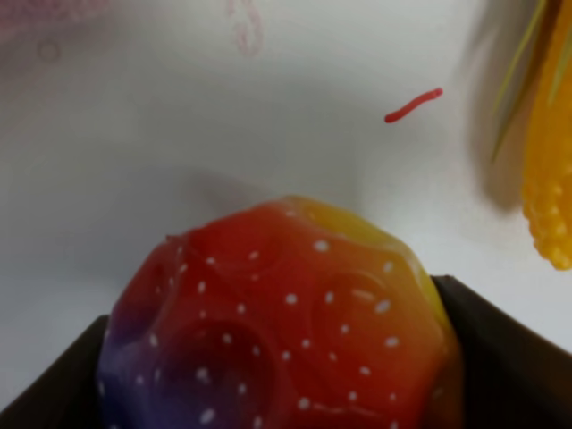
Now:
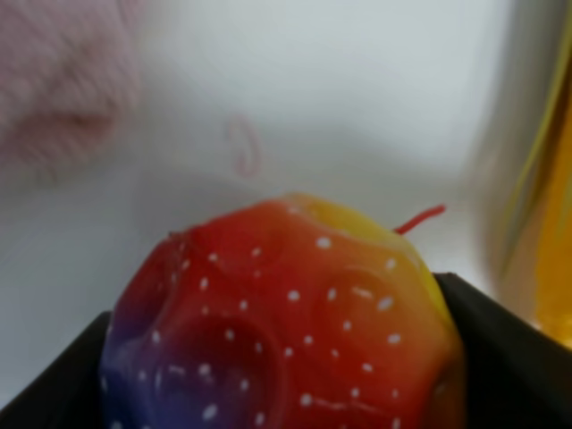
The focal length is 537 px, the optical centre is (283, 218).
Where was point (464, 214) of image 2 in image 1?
[464, 92]
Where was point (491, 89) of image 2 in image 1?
out of view
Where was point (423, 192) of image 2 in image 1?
[425, 69]
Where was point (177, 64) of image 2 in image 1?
out of view
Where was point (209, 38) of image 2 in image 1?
out of view
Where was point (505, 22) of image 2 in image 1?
out of view
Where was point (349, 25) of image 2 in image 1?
out of view
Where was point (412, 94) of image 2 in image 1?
out of view
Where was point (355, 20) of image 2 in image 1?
out of view
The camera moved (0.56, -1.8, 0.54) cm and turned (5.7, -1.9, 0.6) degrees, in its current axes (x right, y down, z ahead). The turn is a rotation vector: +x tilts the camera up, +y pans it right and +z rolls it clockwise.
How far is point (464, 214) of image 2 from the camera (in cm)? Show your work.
Same point in image 1: (464, 92)
Lens distortion: small
With the camera's turn undone = (464, 92) rotated by (-5.7, 1.9, -0.6) degrees = (479, 144)
Shift in y = 144 - 214 = -70 px
Pixels from centre = 144 - 218 = -74 px
Depth = (focal length * move down - pixels from centre * move ahead) / shift = (537 * (-1.8) - (-74) * 0.54) / (-70) = (-966.6 - (-39.96)) / (-70) = -926.64 / (-70) = 13.2 cm
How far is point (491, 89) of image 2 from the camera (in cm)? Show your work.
Same point in image 1: out of view, so can't triangulate
Depth by eye: about 13.2 cm
